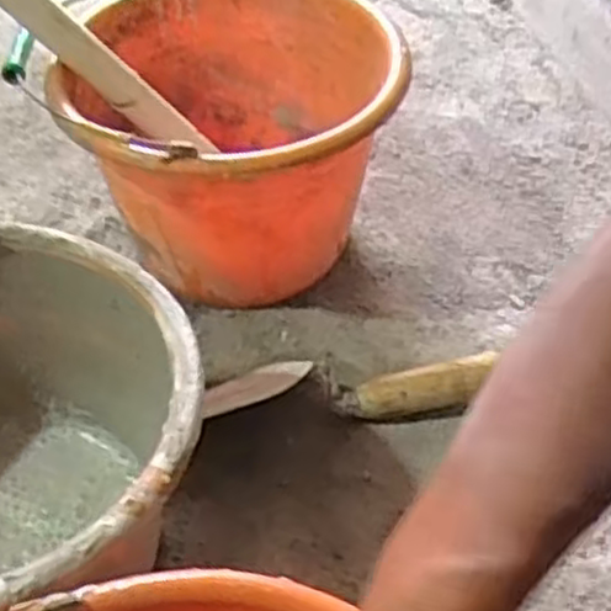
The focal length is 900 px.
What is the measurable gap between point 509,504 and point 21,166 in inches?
30.62

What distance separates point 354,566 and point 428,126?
1.775 ft

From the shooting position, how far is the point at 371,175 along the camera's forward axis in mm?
932

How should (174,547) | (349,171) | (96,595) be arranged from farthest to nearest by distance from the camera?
(349,171) > (174,547) > (96,595)

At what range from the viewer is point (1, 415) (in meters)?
0.673

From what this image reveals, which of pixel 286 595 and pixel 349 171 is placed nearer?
pixel 286 595

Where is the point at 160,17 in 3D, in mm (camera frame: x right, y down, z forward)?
(-128, -253, 822)

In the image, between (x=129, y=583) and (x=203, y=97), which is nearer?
(x=129, y=583)

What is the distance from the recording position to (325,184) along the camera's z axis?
701mm

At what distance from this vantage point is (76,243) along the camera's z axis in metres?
0.576

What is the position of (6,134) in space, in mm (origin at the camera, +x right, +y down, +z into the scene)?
(-321, -182, 983)

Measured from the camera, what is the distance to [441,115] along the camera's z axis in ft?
3.328

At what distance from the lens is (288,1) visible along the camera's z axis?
0.823m

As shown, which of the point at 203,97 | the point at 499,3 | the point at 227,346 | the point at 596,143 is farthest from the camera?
the point at 499,3

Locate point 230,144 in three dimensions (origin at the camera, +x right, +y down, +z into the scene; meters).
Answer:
(-0.073, -0.155, 0.897)

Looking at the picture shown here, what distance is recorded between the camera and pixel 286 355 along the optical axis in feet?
2.497

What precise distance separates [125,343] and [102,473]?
107 mm

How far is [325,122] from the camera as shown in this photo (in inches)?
33.75

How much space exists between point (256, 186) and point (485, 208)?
1.028 feet

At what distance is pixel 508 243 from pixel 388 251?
0.113 metres

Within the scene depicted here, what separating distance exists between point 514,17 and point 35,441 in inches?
30.89

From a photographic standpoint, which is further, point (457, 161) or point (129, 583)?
point (457, 161)

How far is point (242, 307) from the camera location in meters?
0.791
